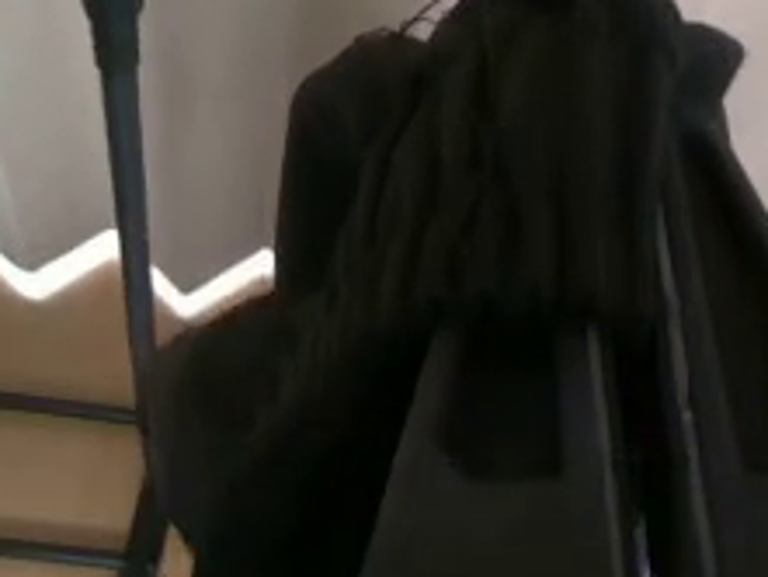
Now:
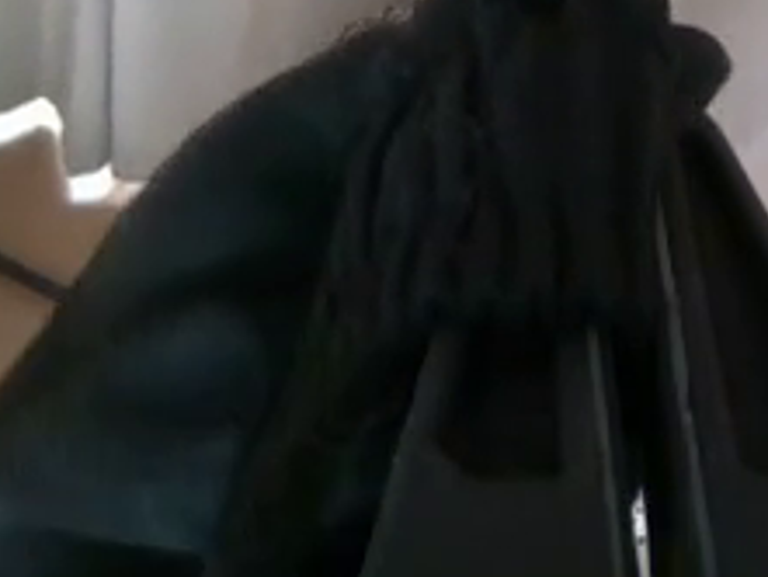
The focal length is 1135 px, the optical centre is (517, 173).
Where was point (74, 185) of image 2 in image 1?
out of view
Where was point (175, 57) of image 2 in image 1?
out of view
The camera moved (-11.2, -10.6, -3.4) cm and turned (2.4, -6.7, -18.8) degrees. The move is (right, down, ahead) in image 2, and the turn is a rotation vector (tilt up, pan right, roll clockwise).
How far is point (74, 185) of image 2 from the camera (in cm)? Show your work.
Match in image 1: out of view, so can't triangulate
Depth by eye ~ 145.5 cm
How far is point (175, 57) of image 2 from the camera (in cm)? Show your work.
Match in image 1: out of view, so can't triangulate
Depth by eye ~ 123.7 cm
